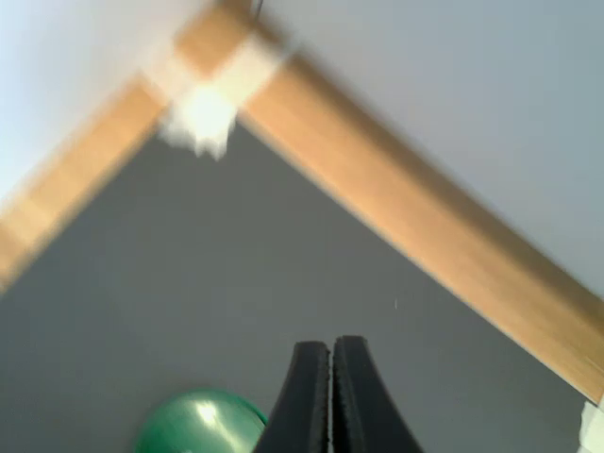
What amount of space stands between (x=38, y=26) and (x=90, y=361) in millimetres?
191

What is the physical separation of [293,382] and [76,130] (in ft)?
1.118

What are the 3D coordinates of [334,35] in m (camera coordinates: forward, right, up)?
(0.421, 0.023, 0.140)

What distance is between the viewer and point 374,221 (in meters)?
0.429

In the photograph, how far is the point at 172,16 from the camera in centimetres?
41.5

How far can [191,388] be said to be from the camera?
1.170 ft

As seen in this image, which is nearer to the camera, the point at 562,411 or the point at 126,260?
the point at 126,260

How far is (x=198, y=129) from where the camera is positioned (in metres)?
0.411

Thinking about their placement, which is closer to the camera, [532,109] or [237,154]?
[532,109]

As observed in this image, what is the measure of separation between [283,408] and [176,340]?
28.6 cm

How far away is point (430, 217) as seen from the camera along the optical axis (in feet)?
1.455

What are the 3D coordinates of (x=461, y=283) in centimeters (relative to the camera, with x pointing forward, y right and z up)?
(43.3, 11.9, -4.2)

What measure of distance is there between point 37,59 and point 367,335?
26.6 cm

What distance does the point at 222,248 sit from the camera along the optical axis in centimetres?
38.8

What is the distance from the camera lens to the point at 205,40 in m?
0.437

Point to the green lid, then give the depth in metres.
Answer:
[200, 426], 0.350 metres

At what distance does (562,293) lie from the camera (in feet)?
1.494

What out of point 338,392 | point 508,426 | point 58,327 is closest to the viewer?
point 338,392
